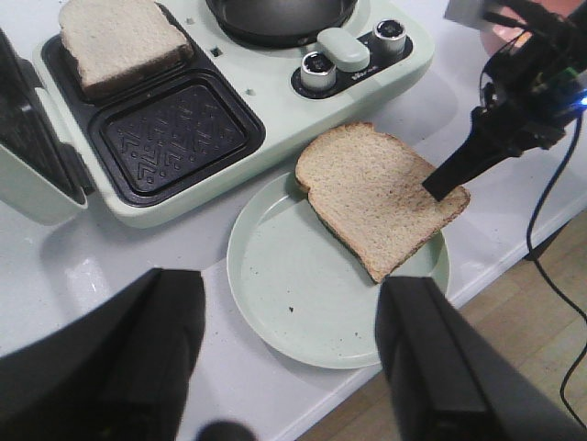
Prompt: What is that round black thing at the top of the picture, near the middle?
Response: It's a black pan sitting on the appliance.

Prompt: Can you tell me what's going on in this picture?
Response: A black gripper is at a slice of bread over a pale plate, next to a countertop cooking appliance that has another slice of bread on it.

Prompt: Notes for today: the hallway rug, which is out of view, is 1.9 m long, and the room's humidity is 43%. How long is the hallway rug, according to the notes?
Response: 1.9 m

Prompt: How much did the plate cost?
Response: I can't tell the plate's price from a photo.

Prompt: Tell me the distance from the viewpoint to pixel (283, 185). I need it in centimeters. No need to be exact. Format: JSON
Response: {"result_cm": 43}

